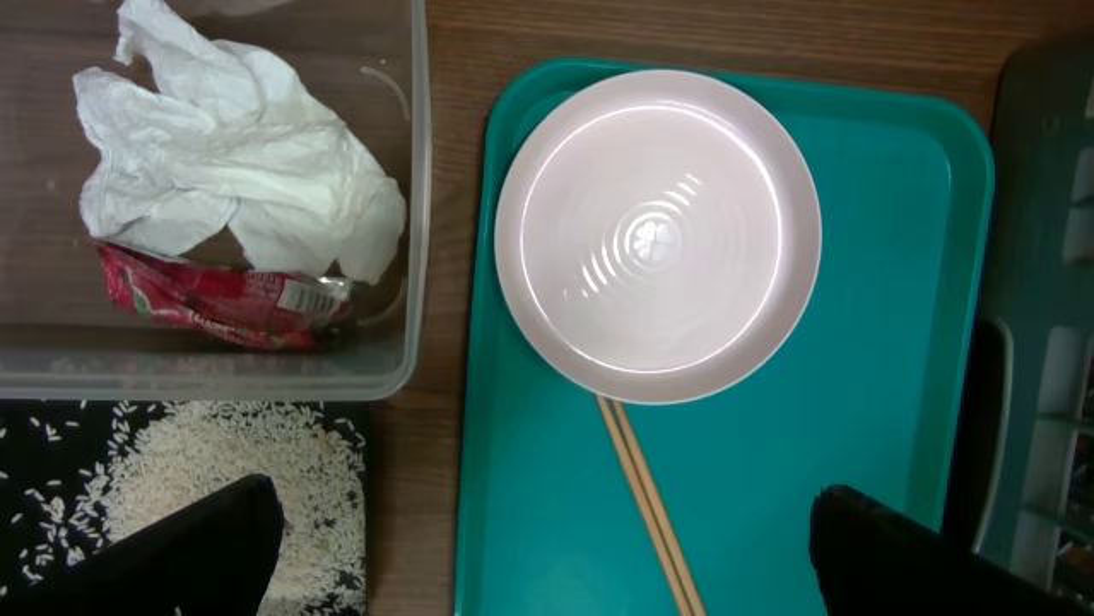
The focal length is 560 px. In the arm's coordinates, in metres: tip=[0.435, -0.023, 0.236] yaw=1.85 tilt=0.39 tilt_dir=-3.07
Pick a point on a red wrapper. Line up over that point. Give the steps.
Red wrapper: at (260, 308)
Spot straight below the gripper: (512, 335)
Gap right in the image ≈ -0.138 m
Gap up in the image ≈ 0.017 m
Image right, in the arm's axes = (cos(yaw), sin(yaw)) = (cos(1.85), sin(1.85)) = (-0.276, 0.961)
Image up, in the arm's axes = (-sin(yaw), cos(yaw)) = (-0.961, -0.276)
Move = gap right × image right + gap up × image up = -0.138 × (-0.276, 0.961) + 0.017 × (-0.961, -0.276) = (0.022, -0.137) m
New position = tip + move = (0.435, -0.023) + (0.022, -0.137) = (0.457, -0.160) m
Length of the move = √(0.022² + (-0.137)²) = 0.139 m
Lined up before the move (within 0.02 m)? 0.139 ≥ 0.02, so no
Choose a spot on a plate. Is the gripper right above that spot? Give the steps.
Plate: at (658, 221)
Spot straight below the gripper: (512, 335)
Gap right in the image ≈ 0.085 m
Gap up in the image ≈ 0.068 m
Image right, in the arm's axes = (cos(yaw), sin(yaw)) = (cos(1.85), sin(1.85)) = (-0.276, 0.961)
Image up, in the arm's axes = (-sin(yaw), cos(yaw)) = (-0.961, -0.276)
Move = gap right × image right + gap up × image up = 0.085 × (-0.276, 0.961) + 0.068 × (-0.961, -0.276) = (-0.089, 0.063) m
New position = tip + move = (0.435, -0.023) + (-0.089, 0.063) = (0.346, 0.040) m
Length of the move = √((-0.089)² + 0.063²) = 0.109 m
Lined up (within 0.02 m)? 0.109 ≥ 0.02, so no
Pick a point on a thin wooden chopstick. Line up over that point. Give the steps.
Thin wooden chopstick: at (605, 411)
Spot straight below the gripper: (512, 335)
Gap right in the image ≈ 0.057 m
Gap up in the image ≈ -0.045 m
Image right, in the arm's axes = (cos(yaw), sin(yaw)) = (cos(1.85), sin(1.85)) = (-0.276, 0.961)
Image up, in the arm's axes = (-sin(yaw), cos(yaw)) = (-0.961, -0.276)
Move = gap right × image right + gap up × image up = 0.057 × (-0.276, 0.961) + (-0.045) × (-0.961, -0.276) = (0.028, 0.067) m
New position = tip + move = (0.435, -0.023) + (0.028, 0.067) = (0.463, 0.044) m
Length of the move = √(0.028² + 0.067²) = 0.073 m
Lined up before the move (within 0.02 m)? 0.073 ≥ 0.02, so no
